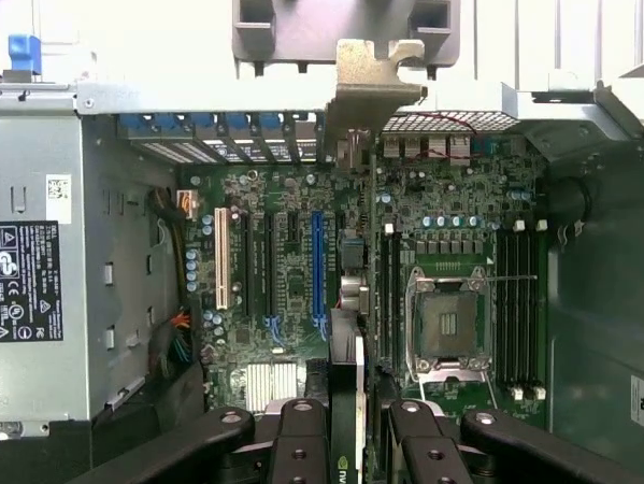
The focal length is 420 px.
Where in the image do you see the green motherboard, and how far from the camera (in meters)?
(458, 203), 0.371 meters

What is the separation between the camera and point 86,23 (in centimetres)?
37.9

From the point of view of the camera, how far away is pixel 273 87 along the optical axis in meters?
0.220

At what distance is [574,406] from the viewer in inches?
13.37

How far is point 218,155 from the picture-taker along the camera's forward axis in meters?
0.325

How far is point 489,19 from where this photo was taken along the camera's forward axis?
389 millimetres

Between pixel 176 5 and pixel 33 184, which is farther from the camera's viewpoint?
pixel 176 5

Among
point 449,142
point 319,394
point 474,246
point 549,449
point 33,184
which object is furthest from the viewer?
point 474,246

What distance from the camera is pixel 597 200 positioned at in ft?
1.008

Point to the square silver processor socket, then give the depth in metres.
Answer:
(449, 324), 0.374 metres

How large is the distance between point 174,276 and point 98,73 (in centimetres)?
17.0

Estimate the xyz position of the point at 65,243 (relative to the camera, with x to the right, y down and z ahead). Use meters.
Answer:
(-0.136, 0.001, 0.224)

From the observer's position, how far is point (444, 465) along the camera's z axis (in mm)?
81

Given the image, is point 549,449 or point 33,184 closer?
point 549,449

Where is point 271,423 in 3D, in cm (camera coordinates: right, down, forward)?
(-1.3, 4.6, 10.8)

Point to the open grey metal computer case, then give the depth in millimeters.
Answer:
[610,332], 294 millimeters

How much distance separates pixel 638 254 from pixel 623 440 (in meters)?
0.130

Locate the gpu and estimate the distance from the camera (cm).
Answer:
[347,355], 13.3 cm

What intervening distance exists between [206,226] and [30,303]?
158 mm

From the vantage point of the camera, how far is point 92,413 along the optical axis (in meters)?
0.232

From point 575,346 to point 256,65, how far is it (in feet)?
1.202

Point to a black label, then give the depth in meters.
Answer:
(40,269), 0.224 meters
